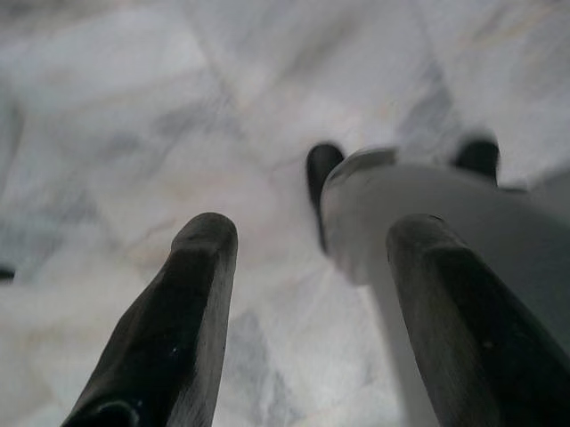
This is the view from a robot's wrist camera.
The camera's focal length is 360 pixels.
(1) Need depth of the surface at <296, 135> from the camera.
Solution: Its depth is about 591 millimeters.
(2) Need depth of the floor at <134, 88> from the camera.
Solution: Its depth is about 577 millimeters.
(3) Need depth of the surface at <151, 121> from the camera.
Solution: Its depth is about 587 millimeters.
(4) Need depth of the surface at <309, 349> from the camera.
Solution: Its depth is about 657 millimeters.
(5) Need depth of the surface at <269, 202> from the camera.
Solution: Its depth is about 611 millimeters.
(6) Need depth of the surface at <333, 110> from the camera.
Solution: Its depth is about 585 millimeters.
